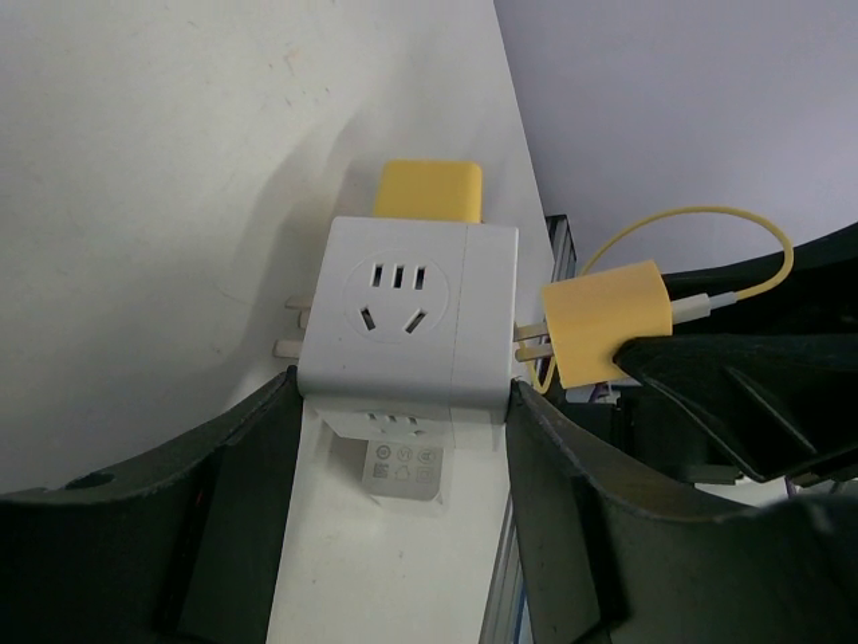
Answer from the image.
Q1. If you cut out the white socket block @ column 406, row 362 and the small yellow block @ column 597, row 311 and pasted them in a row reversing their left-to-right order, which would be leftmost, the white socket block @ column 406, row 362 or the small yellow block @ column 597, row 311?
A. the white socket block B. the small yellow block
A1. B

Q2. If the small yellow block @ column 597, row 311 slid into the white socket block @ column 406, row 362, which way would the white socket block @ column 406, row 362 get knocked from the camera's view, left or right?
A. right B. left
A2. B

